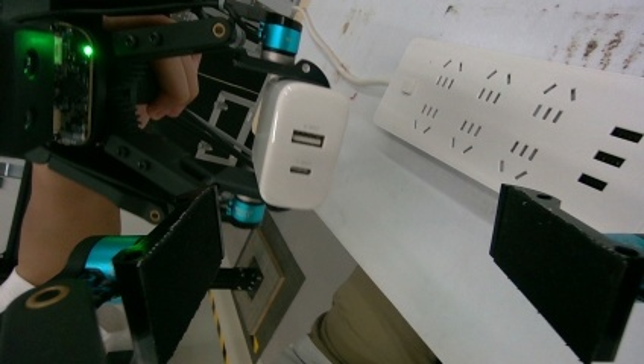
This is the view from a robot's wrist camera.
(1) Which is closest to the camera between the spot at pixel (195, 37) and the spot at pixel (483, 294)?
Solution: The spot at pixel (195, 37)
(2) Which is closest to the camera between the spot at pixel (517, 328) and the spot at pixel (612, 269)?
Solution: The spot at pixel (612, 269)
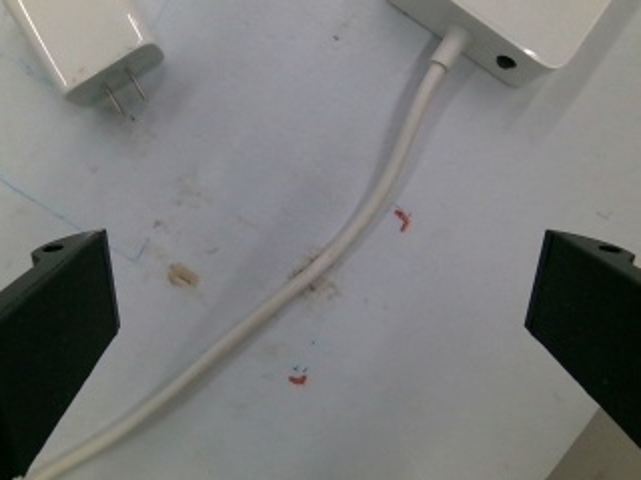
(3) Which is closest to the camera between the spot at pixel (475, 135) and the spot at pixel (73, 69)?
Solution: The spot at pixel (73, 69)
